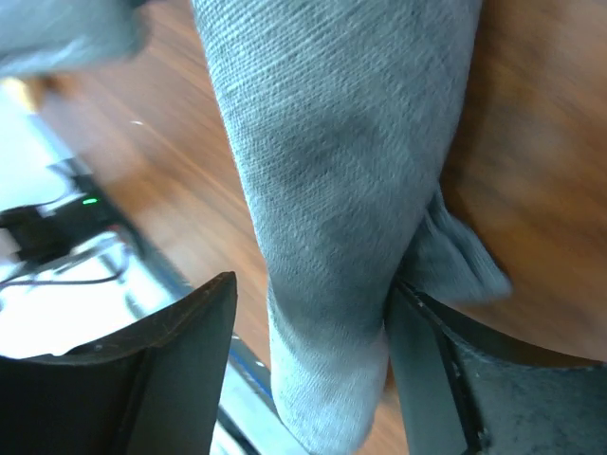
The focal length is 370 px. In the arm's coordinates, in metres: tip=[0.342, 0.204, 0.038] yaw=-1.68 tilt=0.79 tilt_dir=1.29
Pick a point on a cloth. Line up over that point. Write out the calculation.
Cloth: at (340, 92)
Going straight down, the gripper lands at: (307, 278)
Gap right in the image: about 0.016 m
Gap up in the image: about 0.082 m
Image right, in the arm's axes = (cos(yaw), sin(yaw)) = (cos(-1.68), sin(-1.68)) = (-0.109, -0.994)
Image up, in the arm's axes = (-sin(yaw), cos(yaw)) = (0.994, -0.109)
Move = gap right * image right + gap up * image up = 0.016 * (-0.109, -0.994) + 0.082 * (0.994, -0.109) = (0.080, -0.025) m
Target = tip + move = (0.342, 0.204) + (0.080, -0.025) = (0.422, 0.179) m
Distance to move = sqrt(0.080^2 + (-0.025)^2) = 0.084 m
Lined up before moving (within 0.02 m)? 0.084 >= 0.02, so no
